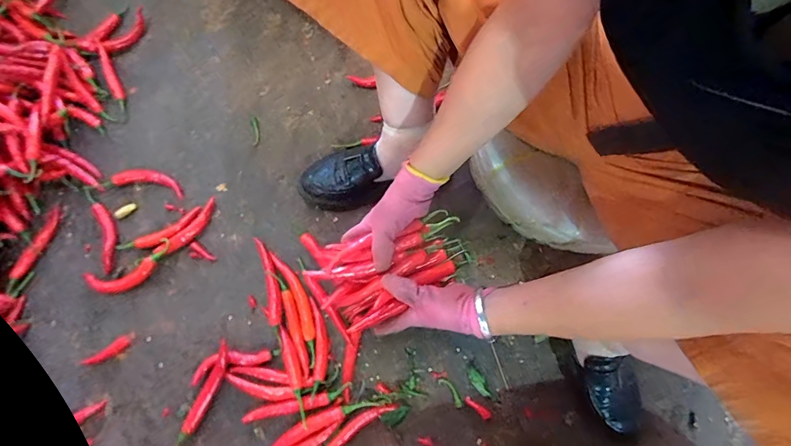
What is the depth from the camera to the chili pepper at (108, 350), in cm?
61.0
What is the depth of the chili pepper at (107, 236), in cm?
64.8
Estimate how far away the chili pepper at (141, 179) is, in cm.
66.7
